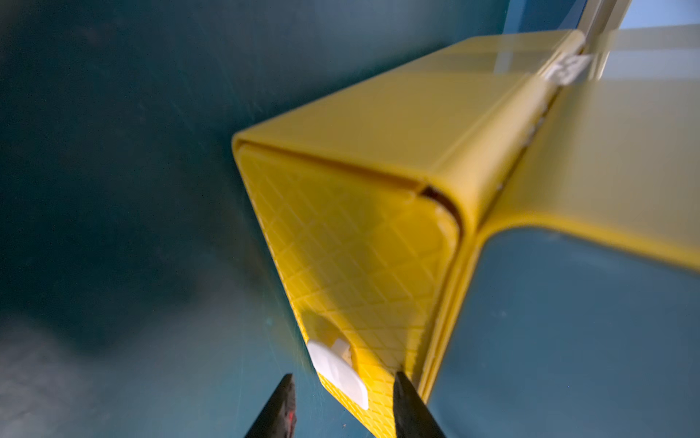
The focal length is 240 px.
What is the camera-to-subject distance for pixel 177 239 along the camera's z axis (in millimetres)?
76

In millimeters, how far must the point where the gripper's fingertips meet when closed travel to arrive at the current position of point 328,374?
33

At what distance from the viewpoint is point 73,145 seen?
53 mm

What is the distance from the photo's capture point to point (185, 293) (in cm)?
8.4

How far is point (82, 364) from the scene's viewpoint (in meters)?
0.07

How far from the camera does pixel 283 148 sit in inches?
2.51

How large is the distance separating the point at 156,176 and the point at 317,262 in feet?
0.16

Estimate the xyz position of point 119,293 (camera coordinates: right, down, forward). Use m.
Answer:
(-0.064, 0.016, 0.069)

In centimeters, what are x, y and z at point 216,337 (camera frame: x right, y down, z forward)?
(-5.4, 4.0, 10.1)

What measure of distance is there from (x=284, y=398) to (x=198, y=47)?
9.7 cm

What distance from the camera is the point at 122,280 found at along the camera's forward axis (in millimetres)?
69

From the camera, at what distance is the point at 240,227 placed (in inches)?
3.63

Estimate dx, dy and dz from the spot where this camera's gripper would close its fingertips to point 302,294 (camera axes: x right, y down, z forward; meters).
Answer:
(-0.018, -0.027, 0.003)

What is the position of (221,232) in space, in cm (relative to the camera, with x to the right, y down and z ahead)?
(-4.4, 0.0, 8.7)

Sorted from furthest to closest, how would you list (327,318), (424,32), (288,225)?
(424,32) → (327,318) → (288,225)

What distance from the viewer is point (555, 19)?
222mm

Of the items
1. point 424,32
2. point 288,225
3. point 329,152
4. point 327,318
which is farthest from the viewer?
point 424,32

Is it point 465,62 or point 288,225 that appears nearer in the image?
point 288,225

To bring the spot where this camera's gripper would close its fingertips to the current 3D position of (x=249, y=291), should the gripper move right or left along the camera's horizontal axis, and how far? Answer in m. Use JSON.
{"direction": "left", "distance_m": 0.042}

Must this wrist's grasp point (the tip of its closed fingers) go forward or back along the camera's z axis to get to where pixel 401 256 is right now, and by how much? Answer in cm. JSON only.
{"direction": "back", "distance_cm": 4.1}

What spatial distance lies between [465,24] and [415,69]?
4.33 inches

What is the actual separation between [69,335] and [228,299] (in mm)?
43

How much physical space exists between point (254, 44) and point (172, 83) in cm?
2.7

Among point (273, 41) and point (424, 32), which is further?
point (424, 32)

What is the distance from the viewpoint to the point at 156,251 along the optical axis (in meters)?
0.07

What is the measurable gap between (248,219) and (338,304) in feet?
0.15
